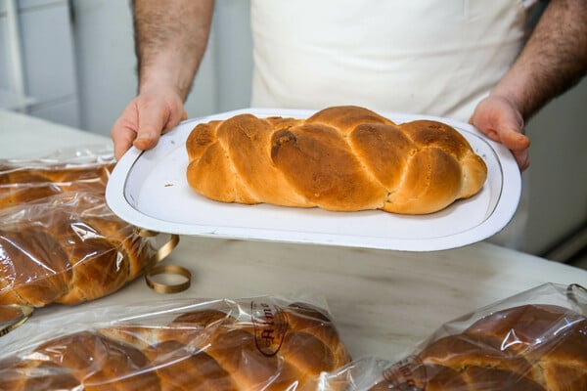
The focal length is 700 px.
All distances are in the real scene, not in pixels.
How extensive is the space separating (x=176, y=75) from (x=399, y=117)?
0.42m

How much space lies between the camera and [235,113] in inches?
42.1

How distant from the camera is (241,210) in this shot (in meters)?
0.85

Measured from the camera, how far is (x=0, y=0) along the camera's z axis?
79.1 inches

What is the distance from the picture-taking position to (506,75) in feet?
3.72

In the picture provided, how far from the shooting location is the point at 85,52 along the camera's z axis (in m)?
2.40

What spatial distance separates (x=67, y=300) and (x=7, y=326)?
3.0 inches

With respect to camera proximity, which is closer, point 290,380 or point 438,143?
point 290,380

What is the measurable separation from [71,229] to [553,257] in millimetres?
1848

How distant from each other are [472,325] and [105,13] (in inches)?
80.2

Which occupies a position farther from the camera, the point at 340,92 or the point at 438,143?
the point at 340,92

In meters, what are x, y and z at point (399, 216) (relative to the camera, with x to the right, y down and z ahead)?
(0.12, 0.02, 0.83)

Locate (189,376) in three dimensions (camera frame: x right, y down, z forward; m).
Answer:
(-0.09, 0.16, 0.60)

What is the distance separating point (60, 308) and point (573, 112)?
1672 millimetres

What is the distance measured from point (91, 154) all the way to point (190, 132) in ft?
0.82

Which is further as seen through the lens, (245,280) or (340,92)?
(340,92)

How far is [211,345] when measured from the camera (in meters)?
0.64

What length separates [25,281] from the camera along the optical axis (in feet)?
2.71

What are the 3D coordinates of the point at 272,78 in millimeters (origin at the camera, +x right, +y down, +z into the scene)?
(-39, -219, 1322)

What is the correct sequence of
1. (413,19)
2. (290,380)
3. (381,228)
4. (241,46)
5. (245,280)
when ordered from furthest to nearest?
(241,46), (413,19), (245,280), (381,228), (290,380)

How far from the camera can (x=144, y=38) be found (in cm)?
130

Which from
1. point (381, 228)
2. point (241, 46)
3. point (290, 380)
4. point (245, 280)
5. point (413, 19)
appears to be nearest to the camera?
point (290, 380)

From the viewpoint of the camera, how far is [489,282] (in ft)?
3.12
